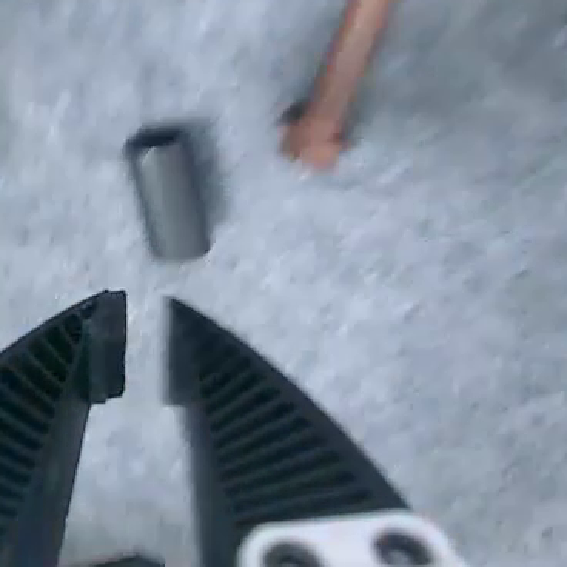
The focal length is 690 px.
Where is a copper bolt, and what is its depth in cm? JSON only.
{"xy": [362, 13], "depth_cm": 16.4}
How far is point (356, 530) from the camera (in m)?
0.072
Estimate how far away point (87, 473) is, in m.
0.244
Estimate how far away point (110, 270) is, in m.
0.205
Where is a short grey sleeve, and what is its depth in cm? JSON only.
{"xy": [170, 190], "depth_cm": 17.6}
